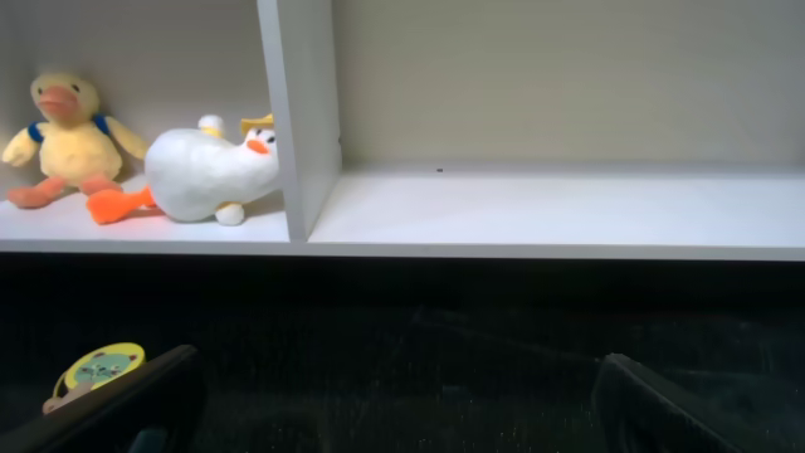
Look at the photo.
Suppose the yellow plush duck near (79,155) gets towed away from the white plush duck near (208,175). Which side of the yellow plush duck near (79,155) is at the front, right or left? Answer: left
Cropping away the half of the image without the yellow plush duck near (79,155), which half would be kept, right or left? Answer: left
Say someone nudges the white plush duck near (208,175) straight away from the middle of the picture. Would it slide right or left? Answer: left
